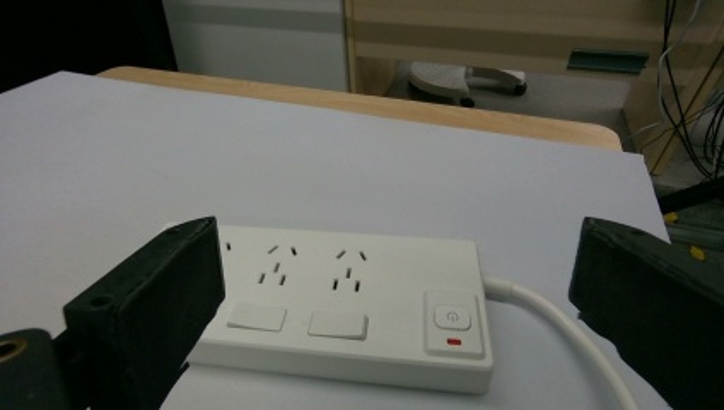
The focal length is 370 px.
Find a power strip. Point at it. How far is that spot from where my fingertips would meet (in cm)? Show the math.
Where the fingertips would meet: pixel (390, 226), depth ≈ 11.2 cm
Power strip: pixel (356, 308), depth ≈ 20.0 cm
Ahead = object depth - fingertip depth = 20.0 - 11.2 = 8.8 cm
Right of the fingertips ≈ -1.2 cm
Down from the fingertips ≈ 4.9 cm
Straight-line distance = sqrt(ahead^2 + right^2 + down^2) = sqrt(8.8^2 + (-1.2)^2 + 4.9^2) = 10.1 cm
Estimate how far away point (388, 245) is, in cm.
23.4
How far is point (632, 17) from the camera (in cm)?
110.0
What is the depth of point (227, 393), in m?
0.19
